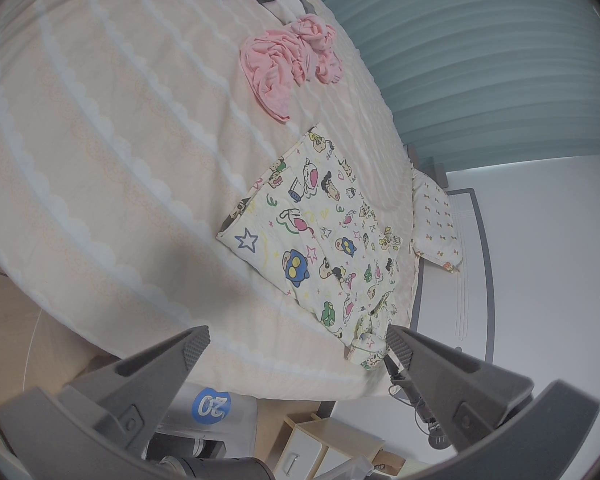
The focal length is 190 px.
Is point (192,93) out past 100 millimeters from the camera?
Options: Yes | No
Yes
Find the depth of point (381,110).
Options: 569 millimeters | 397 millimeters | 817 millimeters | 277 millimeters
817 millimeters
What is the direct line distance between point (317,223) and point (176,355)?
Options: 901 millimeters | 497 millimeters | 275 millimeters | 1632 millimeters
275 millimeters
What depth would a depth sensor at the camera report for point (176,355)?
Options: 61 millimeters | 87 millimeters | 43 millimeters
61 millimeters
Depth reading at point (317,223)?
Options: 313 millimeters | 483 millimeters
313 millimeters
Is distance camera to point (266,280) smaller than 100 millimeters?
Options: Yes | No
No
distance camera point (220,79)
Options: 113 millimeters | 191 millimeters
191 millimeters
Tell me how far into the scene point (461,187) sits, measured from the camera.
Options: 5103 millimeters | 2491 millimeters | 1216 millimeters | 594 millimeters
1216 millimeters
